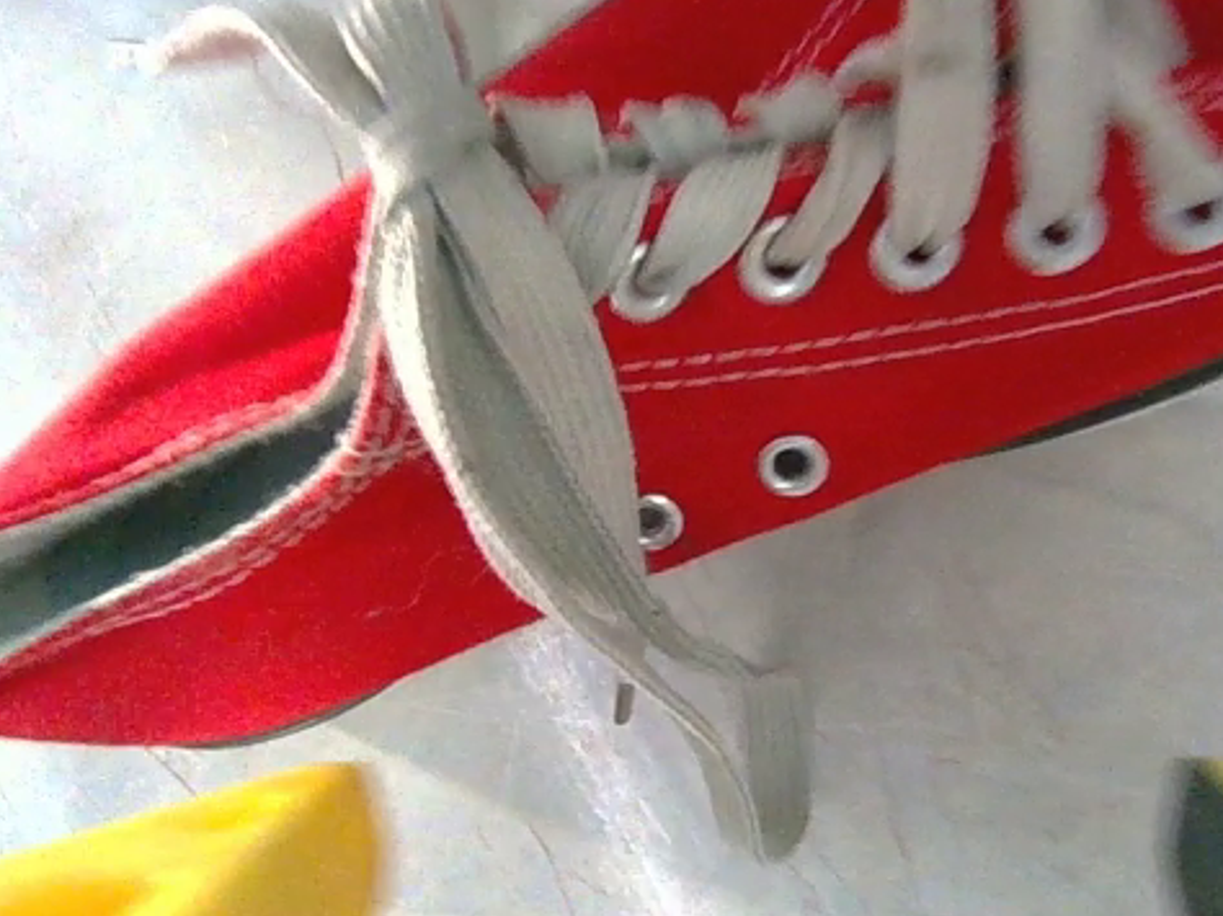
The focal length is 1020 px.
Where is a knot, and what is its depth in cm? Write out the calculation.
Pixel: (408, 145)
Opposite edges: (371, 172), (479, 100)
Apparent size = √((479 - 371)² + (172 - 100)²) = 130 px
True size ≈ 1.3 cm
Distance = focal length × true size / apparent size = 1020 × 1.3 / 130 = 10.2 cm
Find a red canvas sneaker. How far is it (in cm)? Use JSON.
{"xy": [1017, 127], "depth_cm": 10.8}
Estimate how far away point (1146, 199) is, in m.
0.11
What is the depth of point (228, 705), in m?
0.13
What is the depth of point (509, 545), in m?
0.10
